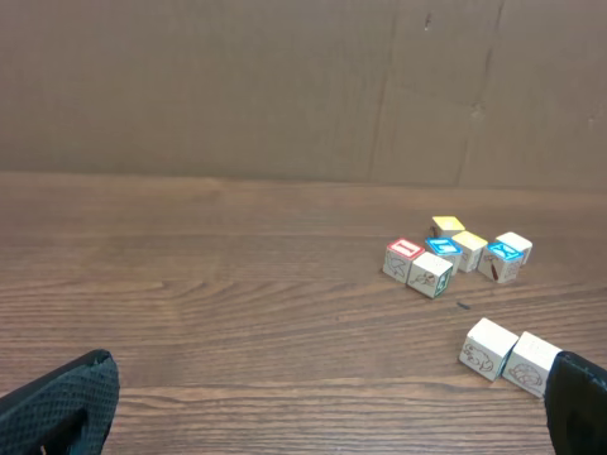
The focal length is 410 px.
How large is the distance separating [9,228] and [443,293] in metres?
0.466

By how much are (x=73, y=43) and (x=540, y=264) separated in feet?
2.065

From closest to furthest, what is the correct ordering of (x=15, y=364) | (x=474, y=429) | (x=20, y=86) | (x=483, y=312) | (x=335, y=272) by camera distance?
(x=474, y=429) < (x=15, y=364) < (x=483, y=312) < (x=335, y=272) < (x=20, y=86)

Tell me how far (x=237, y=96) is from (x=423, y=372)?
0.428 meters

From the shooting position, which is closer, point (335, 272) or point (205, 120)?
point (335, 272)

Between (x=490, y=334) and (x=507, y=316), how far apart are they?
0.261 feet

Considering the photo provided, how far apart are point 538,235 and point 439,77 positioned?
0.834 ft

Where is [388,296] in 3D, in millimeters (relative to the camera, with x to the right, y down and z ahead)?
(83, 67, 393)

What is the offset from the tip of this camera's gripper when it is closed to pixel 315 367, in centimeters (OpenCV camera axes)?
(0.5, 7.3, 21.9)

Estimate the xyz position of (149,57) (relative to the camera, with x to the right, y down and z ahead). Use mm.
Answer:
(-198, -220, 540)

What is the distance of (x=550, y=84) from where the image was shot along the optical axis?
578 mm

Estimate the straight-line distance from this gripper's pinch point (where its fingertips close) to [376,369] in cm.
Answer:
23.8

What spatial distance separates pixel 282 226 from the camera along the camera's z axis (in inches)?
19.68

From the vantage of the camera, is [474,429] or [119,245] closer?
[474,429]

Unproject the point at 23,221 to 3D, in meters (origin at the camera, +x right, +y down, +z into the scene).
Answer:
(-0.312, -0.006, 0.472)

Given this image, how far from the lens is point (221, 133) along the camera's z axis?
0.591 meters

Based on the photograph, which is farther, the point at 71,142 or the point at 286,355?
the point at 71,142

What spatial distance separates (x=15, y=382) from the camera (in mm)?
287

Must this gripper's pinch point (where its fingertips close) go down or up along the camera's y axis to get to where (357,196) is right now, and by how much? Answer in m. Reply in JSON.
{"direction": "up", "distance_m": 0.078}

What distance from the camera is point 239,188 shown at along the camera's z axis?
0.587 meters

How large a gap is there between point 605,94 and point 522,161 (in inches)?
5.82

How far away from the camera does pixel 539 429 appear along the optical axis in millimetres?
273

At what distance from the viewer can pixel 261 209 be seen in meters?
0.536

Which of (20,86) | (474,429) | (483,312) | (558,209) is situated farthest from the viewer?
(558,209)

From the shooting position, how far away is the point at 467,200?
60.2 cm

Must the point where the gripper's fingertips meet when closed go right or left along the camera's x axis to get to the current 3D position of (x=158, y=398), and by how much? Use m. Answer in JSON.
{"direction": "left", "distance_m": 0.102}

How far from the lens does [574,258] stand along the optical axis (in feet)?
1.555
